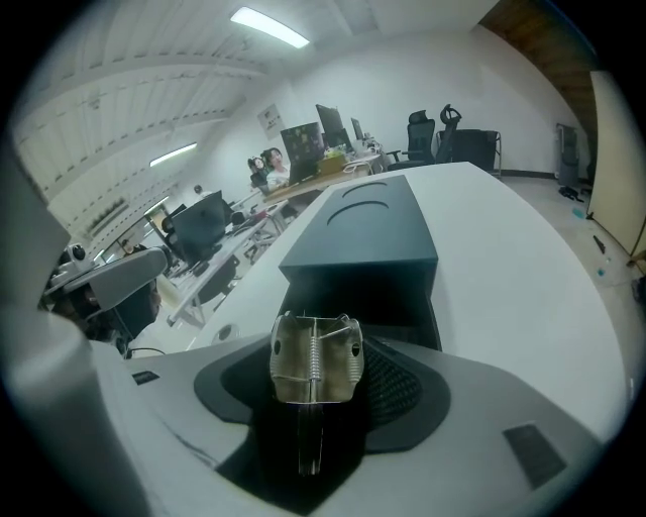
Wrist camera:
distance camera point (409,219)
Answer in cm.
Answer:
about 14.6 centimetres
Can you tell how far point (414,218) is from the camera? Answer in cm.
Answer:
about 14.4 centimetres
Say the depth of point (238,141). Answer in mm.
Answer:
about 3025 millimetres
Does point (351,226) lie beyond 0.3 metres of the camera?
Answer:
no
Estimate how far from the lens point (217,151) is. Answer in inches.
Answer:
about 132.3 inches
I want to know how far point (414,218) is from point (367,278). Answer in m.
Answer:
about 0.084 metres
